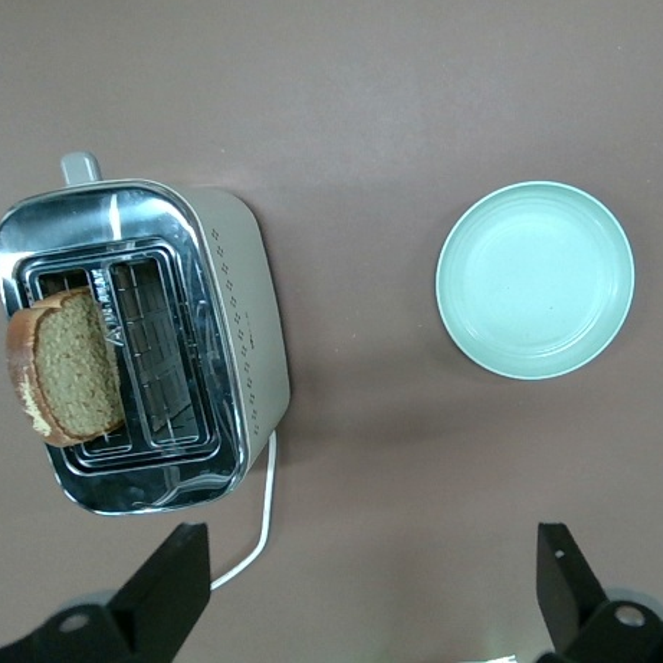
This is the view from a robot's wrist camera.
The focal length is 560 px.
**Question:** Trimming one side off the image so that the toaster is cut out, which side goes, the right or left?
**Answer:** left

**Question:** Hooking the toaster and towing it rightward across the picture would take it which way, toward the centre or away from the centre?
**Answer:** toward the centre

